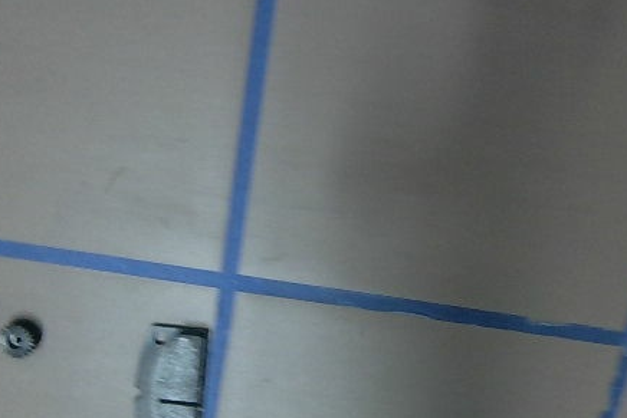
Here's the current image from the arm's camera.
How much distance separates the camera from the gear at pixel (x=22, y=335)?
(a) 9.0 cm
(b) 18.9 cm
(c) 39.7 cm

c

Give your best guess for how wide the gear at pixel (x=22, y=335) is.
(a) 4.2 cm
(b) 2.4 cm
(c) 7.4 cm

b

